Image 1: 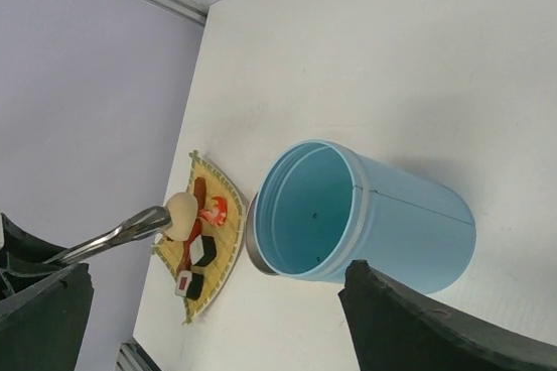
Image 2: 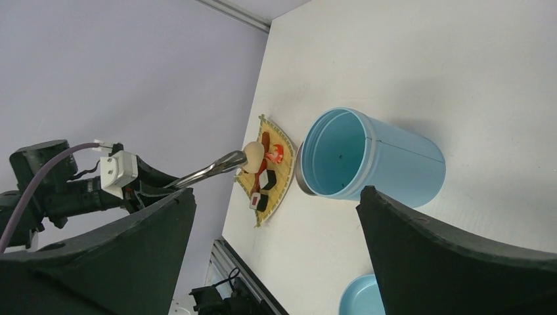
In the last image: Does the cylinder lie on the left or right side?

right

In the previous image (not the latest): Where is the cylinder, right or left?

right

